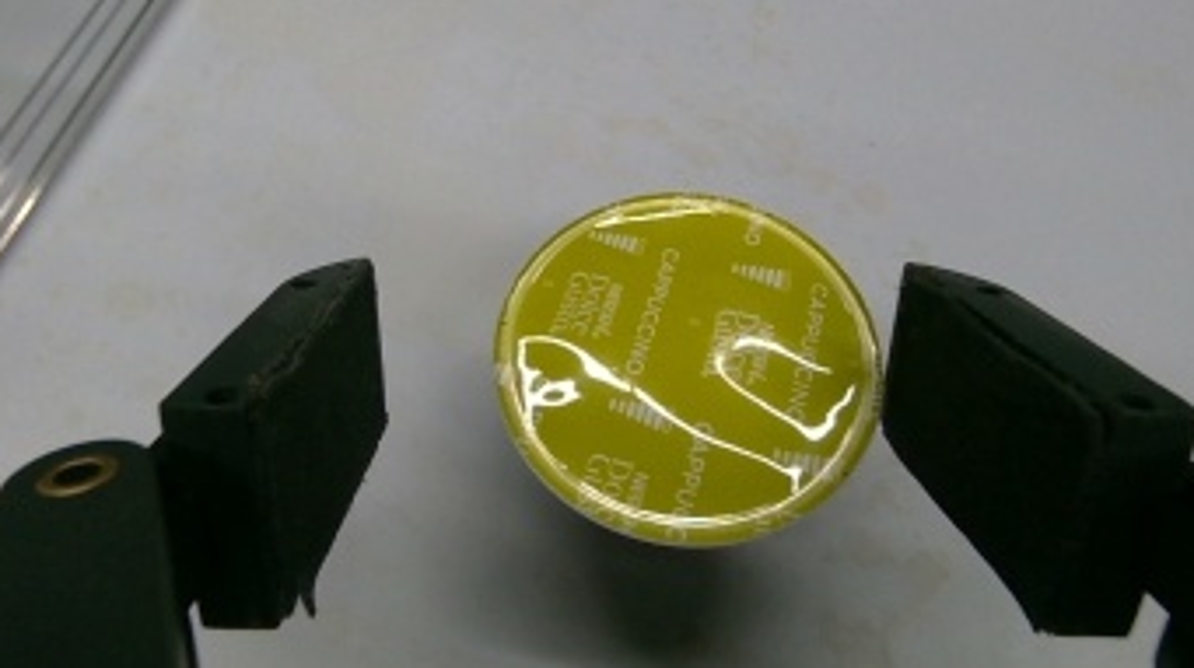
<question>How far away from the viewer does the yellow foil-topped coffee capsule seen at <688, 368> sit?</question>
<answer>Estimated at 10 centimetres.</answer>
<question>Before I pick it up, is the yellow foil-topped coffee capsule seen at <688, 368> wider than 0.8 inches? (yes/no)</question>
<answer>yes</answer>
